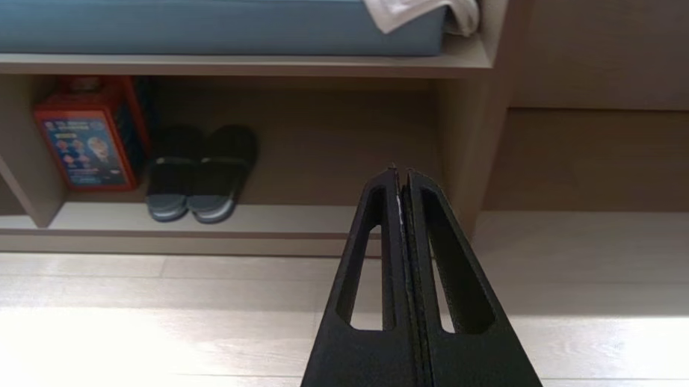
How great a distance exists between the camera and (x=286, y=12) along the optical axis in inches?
26.00

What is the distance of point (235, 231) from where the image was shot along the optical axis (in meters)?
0.930

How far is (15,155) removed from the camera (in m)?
0.849

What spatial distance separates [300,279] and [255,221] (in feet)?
0.468

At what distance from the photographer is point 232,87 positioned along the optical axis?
1.276 metres

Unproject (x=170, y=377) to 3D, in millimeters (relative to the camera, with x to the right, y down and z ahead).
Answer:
(-287, 304, 800)

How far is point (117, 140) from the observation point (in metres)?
0.927

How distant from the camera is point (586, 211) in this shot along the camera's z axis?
105.7 cm

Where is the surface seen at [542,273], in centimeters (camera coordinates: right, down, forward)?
(39.0, 15.8, 94.1)

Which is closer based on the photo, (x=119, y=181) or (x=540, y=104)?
(x=119, y=181)

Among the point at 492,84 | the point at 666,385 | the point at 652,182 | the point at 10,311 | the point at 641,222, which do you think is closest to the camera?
the point at 492,84

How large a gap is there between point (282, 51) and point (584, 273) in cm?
70.9

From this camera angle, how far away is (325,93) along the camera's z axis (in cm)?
125.9

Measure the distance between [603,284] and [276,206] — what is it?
2.157ft

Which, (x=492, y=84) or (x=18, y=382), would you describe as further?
(x=18, y=382)

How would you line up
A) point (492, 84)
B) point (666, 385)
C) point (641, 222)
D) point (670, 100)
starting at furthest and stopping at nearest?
point (670, 100), point (641, 222), point (666, 385), point (492, 84)

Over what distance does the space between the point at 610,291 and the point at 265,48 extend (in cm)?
76.6

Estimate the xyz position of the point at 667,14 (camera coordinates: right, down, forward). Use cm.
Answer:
(77.0, -42.7, 113.7)

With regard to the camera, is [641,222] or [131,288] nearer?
[131,288]

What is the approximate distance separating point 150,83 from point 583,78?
1.093 metres

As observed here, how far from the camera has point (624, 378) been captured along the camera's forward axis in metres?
0.786

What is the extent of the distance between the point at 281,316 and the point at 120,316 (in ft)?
0.958

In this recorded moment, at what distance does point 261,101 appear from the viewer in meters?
1.237
